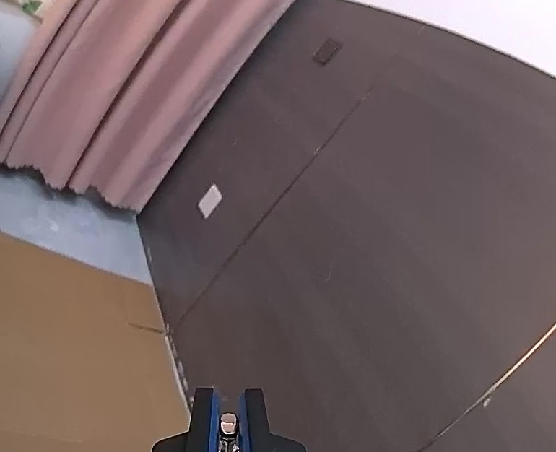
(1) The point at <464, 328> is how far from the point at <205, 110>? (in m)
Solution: 1.256 meters.
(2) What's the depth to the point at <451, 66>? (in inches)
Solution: 38.1 inches.
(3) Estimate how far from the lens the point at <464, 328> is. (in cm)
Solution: 72.3 centimeters.
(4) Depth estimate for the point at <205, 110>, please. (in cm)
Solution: 164.1 centimeters.
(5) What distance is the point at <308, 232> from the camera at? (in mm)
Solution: 1094 millimeters.
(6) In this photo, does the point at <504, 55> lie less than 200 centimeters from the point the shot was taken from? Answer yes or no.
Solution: Yes.
